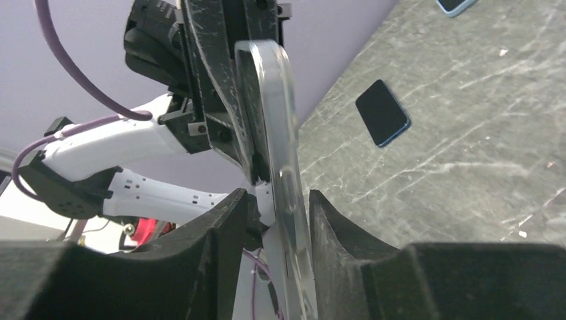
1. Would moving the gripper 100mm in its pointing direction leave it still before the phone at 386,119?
Yes.
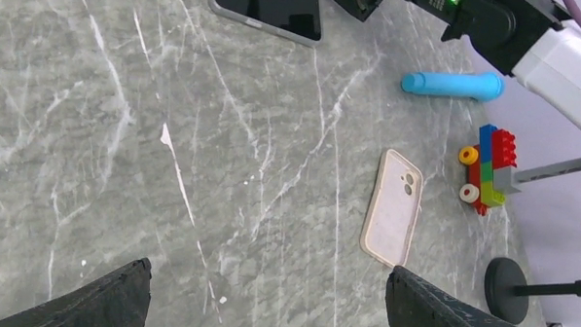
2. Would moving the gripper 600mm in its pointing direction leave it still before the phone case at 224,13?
No.
